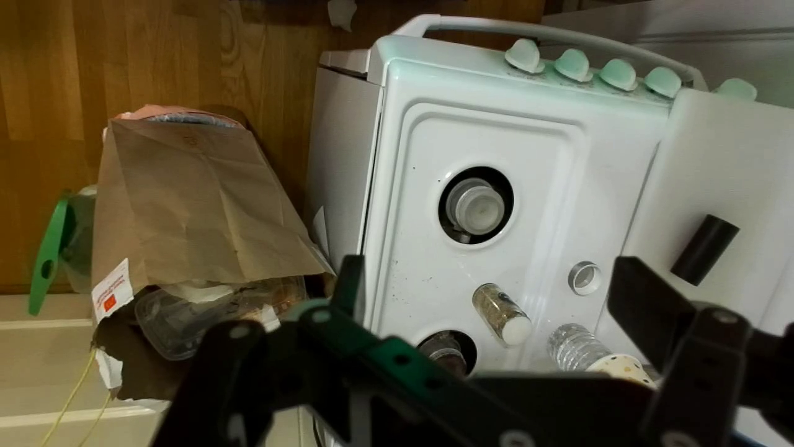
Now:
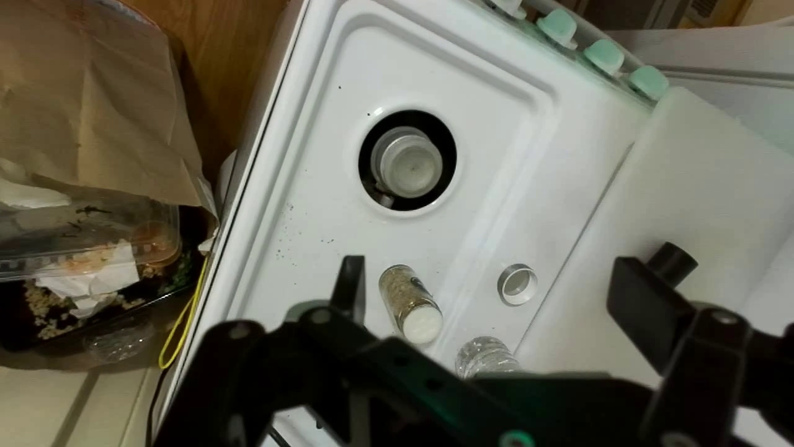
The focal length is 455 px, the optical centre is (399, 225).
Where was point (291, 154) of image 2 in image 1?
[390, 226]
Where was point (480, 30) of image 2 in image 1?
[512, 98]
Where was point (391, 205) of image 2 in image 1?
[469, 241]
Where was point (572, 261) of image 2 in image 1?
[628, 248]
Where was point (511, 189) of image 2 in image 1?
[563, 204]
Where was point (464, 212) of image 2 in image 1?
[529, 231]
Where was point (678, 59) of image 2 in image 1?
[695, 24]
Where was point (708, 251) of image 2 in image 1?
[747, 214]
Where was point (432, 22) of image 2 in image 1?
[473, 104]
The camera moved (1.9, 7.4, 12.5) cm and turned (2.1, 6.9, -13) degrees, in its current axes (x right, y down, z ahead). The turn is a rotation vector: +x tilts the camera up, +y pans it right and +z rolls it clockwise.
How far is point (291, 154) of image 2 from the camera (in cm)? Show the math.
Match in image 1: (390, 226)
Lens distortion: small
Corrected for the turn = (390, 226) rotated by (-2.1, -6.9, 13) degrees = (333, 234)
Shift in y = 234 - 154 = 80 px
Pixels from centre = 234 - 225 = 9 px
Depth = (focal length · move down - pixels from centre · move ahead) / shift = (455 · 7.4 - 9 · 12.5) / 80 = (3367 - 112.5) / 80 = 3254.5 / 80 = 40.7 cm
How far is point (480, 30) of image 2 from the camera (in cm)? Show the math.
Match in image 1: (512, 98)
Lens distortion: small
Corrected for the turn = (512, 98) rotated by (-2.1, -6.9, 13) degrees = (478, 140)
Shift in y = 140 - 30 = 110 px
Pixels from centre = 140 - 225 = -85 px
Depth = (focal length · move down - pixels from centre · move ahead) / shift = (455 · 7.4 - (-85) · 12.5) / 110 = (3367 - (-1062.5)) / 110 = 4429.5 / 110 = 40.3 cm
